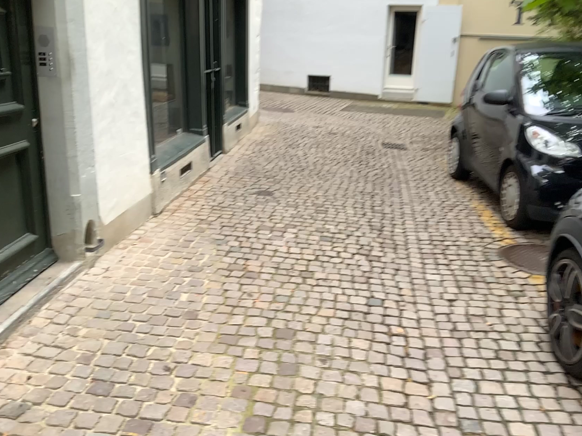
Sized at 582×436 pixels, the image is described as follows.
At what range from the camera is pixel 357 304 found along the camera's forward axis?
10.9 ft

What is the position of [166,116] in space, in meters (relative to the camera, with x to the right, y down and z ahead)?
(-1.07, -0.87, 4.79)

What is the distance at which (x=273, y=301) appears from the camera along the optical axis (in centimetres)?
328

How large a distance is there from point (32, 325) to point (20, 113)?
3.56ft

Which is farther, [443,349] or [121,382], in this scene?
[443,349]

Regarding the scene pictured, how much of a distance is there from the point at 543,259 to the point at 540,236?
523mm

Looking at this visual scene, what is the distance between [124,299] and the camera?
3.19m

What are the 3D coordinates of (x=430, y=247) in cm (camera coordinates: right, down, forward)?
(107, 22, 429)

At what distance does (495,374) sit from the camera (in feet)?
8.69

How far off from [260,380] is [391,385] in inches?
23.4

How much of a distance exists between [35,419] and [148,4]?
9.53ft

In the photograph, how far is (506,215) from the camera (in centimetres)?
487

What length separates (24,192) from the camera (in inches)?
120

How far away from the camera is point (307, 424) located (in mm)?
2255

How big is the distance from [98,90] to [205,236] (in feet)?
4.41

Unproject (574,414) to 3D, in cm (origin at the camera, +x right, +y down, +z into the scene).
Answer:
(119, 83, 236)

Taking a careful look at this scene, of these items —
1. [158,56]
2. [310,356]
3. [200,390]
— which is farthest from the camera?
[158,56]

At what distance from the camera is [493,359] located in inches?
109

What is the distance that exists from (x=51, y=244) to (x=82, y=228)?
211mm

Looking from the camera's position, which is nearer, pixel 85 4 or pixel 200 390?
pixel 200 390

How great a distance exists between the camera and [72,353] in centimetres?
263

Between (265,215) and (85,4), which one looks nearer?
(85,4)

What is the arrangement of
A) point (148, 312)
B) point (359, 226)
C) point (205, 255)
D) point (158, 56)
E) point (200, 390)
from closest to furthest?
point (200, 390) → point (148, 312) → point (205, 255) → point (158, 56) → point (359, 226)
